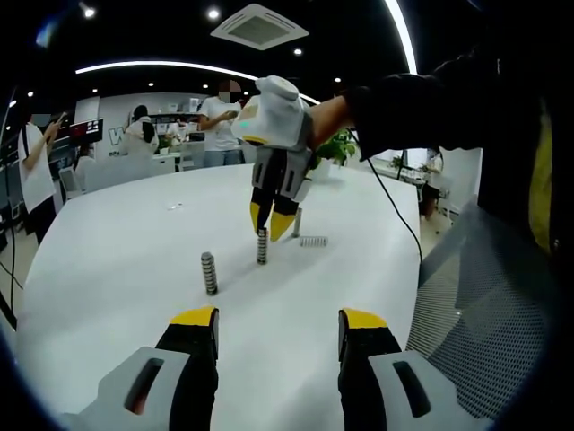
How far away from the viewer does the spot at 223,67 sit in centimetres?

305.3

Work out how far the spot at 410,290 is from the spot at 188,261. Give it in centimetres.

35.7

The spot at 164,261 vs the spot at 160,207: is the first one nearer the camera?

yes

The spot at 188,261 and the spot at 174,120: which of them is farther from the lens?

spot at 174,120

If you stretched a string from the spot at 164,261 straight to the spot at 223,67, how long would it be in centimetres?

467.0

